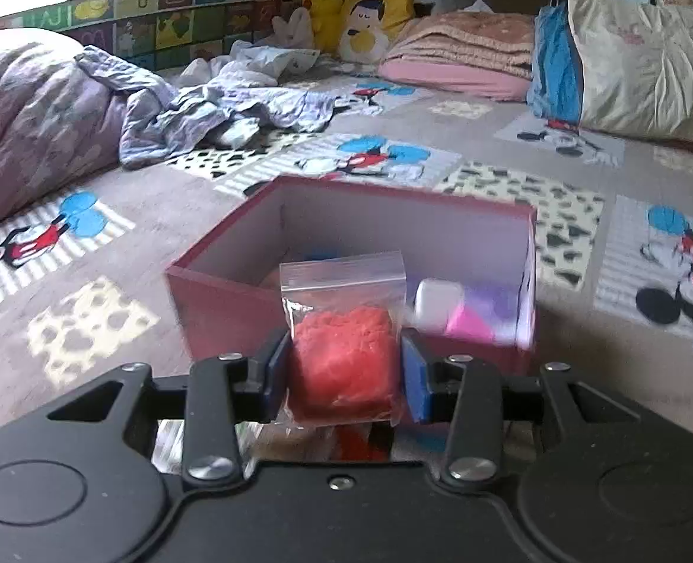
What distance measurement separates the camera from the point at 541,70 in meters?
1.017

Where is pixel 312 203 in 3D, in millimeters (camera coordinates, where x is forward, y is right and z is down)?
(474, -37, -84)

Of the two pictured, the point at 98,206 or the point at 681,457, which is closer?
the point at 681,457

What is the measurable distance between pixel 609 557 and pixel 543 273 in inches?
18.93

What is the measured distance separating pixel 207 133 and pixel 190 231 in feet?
1.269

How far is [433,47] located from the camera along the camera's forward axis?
4.111 feet

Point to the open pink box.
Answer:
(222, 279)

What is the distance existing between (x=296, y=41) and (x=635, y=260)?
159.0cm

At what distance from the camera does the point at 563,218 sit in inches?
22.62

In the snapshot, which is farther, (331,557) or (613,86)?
(613,86)

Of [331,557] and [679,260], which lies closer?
[331,557]

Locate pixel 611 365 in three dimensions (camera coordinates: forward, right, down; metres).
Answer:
(0.354, 0.245, 0.084)

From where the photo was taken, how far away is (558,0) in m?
1.225

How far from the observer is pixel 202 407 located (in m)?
0.074

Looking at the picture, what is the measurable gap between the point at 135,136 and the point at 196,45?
0.902 meters

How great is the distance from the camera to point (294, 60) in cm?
138.3

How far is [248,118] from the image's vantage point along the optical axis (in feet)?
2.855

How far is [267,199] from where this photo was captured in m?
0.455
